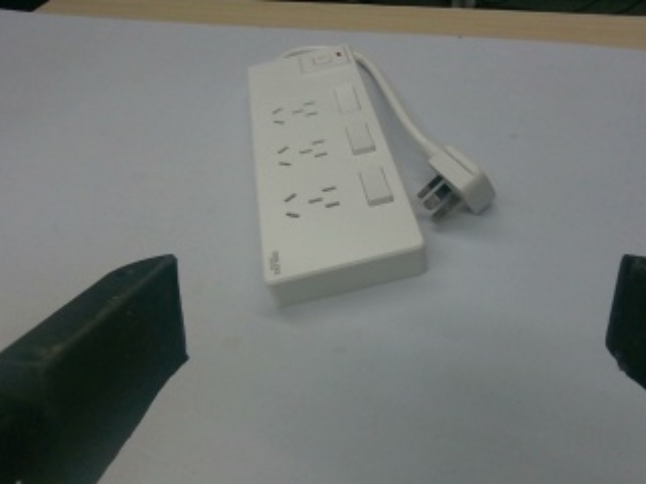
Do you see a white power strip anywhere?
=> Yes
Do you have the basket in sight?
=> No
